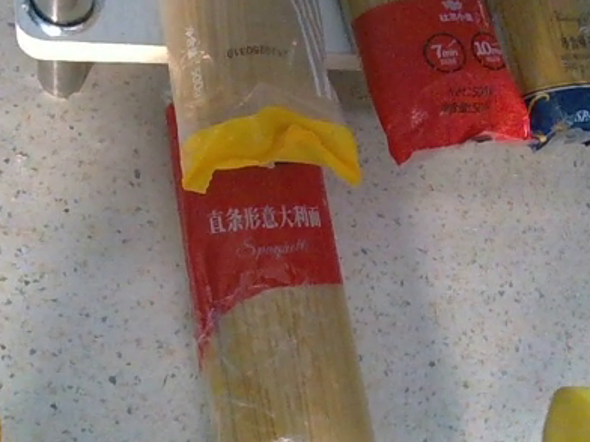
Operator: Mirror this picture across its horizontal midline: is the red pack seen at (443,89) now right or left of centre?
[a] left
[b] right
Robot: [b] right
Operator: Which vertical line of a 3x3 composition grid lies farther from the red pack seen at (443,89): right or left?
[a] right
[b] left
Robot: [b] left
